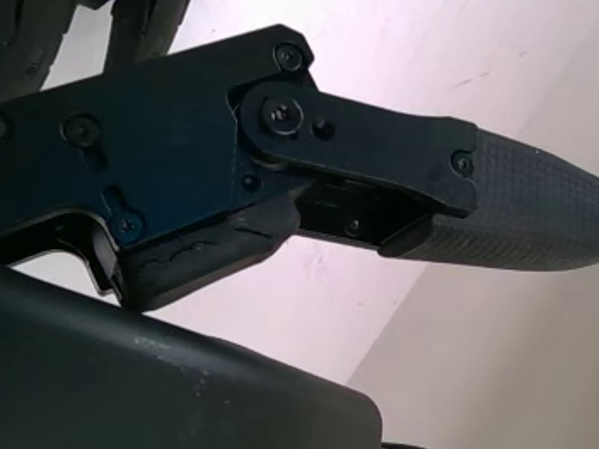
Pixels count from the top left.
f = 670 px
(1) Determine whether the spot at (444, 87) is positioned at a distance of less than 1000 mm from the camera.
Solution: yes
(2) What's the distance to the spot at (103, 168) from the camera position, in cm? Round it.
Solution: 8 cm
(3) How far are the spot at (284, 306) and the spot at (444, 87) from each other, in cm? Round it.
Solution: 23 cm
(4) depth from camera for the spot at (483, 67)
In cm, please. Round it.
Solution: 62 cm
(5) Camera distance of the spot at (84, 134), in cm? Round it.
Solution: 8 cm
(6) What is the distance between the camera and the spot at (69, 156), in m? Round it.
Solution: 0.08 m
